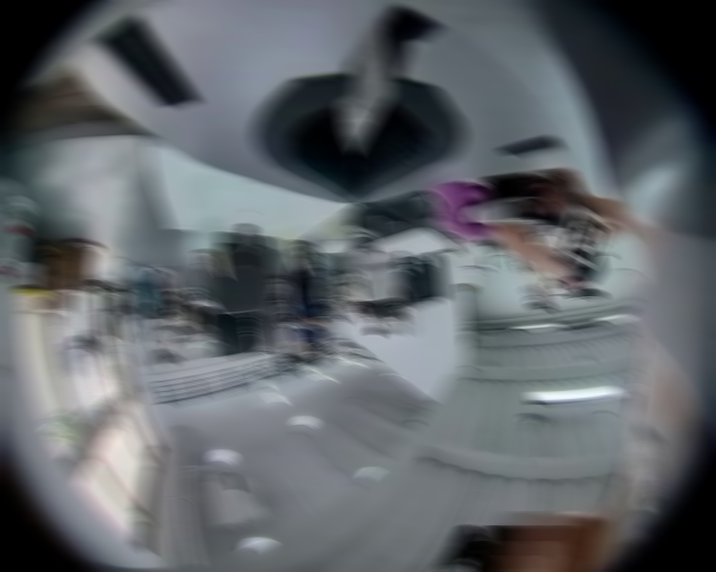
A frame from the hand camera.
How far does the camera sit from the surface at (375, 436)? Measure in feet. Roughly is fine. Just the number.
16
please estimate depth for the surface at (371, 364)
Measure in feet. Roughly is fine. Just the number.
28
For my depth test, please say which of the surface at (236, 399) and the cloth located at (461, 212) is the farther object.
surface at (236, 399)
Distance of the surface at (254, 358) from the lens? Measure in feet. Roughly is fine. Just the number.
16
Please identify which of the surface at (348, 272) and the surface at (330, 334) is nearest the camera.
surface at (348, 272)
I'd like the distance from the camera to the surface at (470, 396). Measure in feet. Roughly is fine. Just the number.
7
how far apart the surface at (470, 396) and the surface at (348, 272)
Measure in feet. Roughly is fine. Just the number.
14
